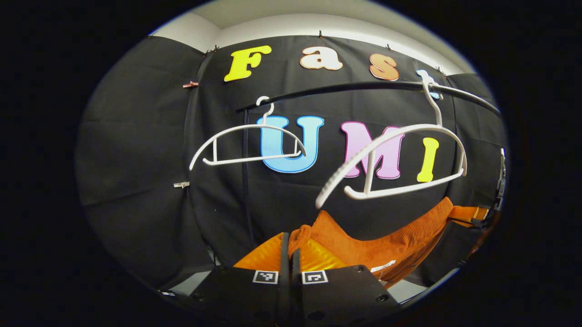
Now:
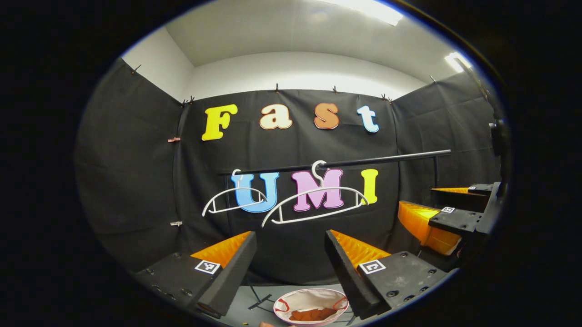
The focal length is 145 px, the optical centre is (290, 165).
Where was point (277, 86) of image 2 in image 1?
[320, 33]
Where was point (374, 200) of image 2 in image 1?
[429, 179]
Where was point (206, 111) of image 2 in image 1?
[233, 53]
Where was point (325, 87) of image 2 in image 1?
[377, 43]
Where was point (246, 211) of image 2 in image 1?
[270, 169]
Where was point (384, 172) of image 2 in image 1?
[444, 147]
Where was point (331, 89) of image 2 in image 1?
[384, 46]
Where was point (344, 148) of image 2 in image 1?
[405, 106]
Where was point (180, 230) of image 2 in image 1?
[185, 193]
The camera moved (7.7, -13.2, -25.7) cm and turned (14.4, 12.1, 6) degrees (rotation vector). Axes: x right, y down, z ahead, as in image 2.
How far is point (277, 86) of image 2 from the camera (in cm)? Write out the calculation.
Match in image 1: (320, 33)
Lens distortion: too large to triangulate
Depth ≈ 111.8 cm
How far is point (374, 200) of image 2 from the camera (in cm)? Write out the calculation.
Match in image 1: (429, 179)
Lens distortion: too large to triangulate
Depth ≈ 98.7 cm
